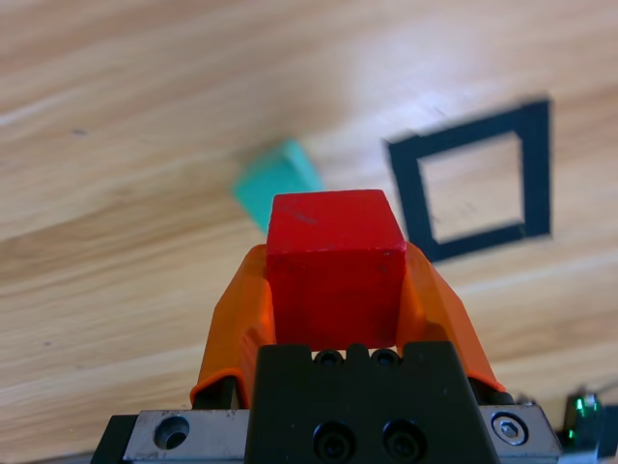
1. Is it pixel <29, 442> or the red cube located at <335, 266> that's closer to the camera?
red cube located at <335, 266>
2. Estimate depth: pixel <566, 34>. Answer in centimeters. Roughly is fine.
21
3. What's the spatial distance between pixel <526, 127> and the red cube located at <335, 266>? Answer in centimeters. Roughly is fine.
20
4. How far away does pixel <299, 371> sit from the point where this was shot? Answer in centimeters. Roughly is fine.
7
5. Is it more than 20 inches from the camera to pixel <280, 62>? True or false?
false
